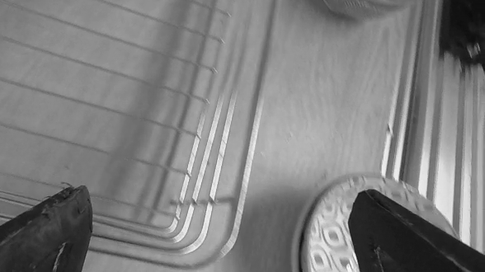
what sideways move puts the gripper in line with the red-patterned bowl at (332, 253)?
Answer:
right by 8.2 centimetres
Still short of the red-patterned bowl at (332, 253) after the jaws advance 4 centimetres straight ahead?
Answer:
yes
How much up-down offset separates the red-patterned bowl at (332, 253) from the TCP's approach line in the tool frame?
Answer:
down by 13.7 centimetres
